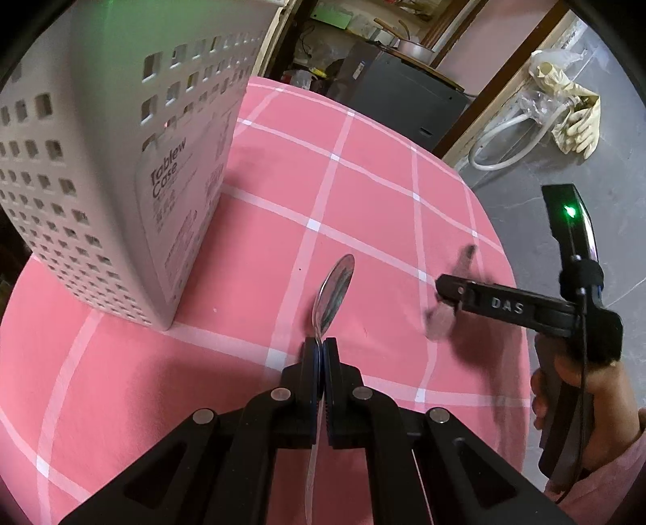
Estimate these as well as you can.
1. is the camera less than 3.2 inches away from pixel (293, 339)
No.
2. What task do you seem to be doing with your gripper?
handling a metal spoon
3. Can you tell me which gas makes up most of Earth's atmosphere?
nitrogen
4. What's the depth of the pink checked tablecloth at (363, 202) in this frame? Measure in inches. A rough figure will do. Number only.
9
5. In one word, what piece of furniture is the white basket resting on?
table
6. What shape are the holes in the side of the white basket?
small rectangles
